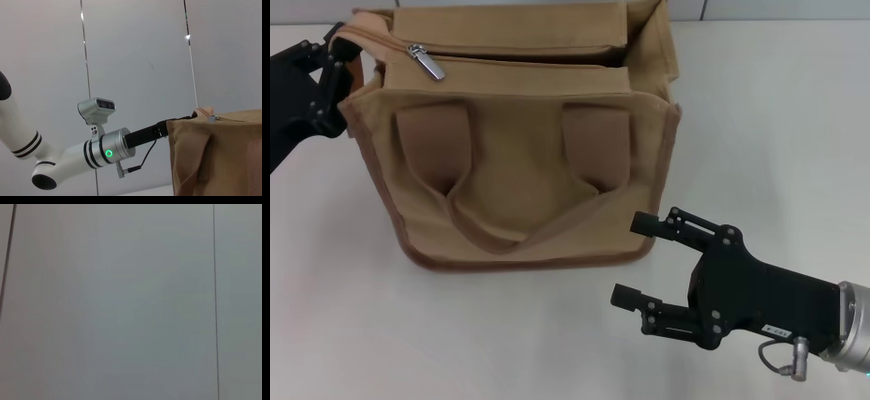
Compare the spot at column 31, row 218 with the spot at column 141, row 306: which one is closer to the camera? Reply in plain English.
It looks like the spot at column 31, row 218 is nearer.
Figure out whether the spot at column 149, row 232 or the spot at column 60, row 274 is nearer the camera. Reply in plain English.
The nearer one is the spot at column 60, row 274.
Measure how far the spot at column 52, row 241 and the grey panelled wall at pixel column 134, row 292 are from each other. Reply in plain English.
Straight line: 15 centimetres.
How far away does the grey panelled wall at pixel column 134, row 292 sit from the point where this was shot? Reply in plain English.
53 centimetres, roughly.
